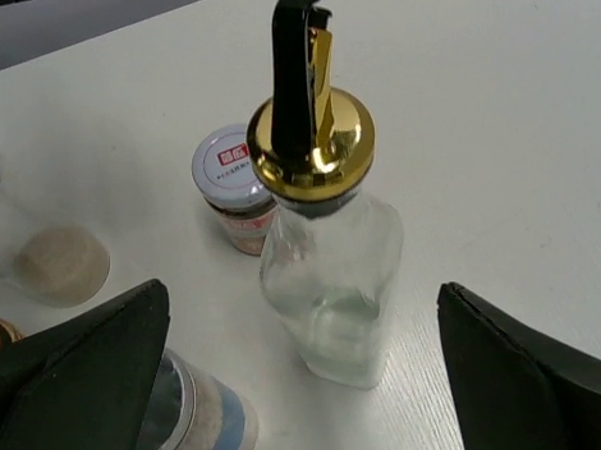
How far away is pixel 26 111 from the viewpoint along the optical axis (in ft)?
1.698

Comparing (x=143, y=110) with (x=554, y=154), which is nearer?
(x=554, y=154)

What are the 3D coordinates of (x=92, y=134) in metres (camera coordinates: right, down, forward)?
(-0.200, -0.086, 0.492)

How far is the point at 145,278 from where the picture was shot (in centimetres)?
41.5

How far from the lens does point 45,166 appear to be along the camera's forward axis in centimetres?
48.2

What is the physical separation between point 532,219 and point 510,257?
39mm

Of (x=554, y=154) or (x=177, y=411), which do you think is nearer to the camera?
(x=177, y=411)

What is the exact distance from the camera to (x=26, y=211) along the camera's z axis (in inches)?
13.03

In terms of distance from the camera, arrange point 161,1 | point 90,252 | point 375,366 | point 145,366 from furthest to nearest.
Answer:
point 161,1 → point 90,252 → point 375,366 → point 145,366

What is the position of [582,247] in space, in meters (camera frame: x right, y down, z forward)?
(0.218, 0.017, 0.375)

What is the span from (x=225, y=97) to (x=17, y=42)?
0.860ft

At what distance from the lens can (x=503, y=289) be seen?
369 millimetres

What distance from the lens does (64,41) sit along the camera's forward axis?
57.8cm

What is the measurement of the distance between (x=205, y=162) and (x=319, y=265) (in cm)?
18.2

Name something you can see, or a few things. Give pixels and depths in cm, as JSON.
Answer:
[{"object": "bottle", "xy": [330, 275], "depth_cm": 18.8}]

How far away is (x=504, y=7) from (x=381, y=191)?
0.244 metres

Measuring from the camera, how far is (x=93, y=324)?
10.7 centimetres

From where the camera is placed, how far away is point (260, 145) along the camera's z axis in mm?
133
